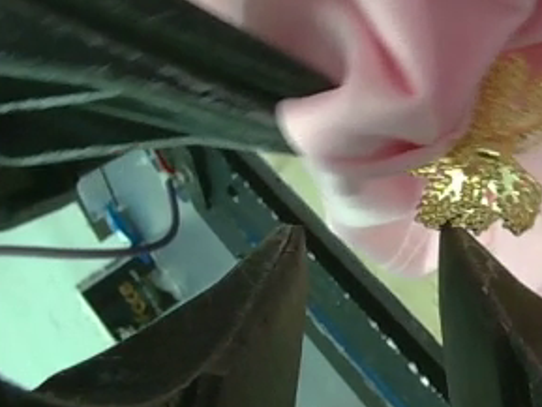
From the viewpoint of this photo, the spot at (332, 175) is 135 mm away.
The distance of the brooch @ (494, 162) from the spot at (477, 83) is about 19 mm.
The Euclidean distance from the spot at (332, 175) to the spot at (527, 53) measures 49 mm.
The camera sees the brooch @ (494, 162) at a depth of 142 mm.
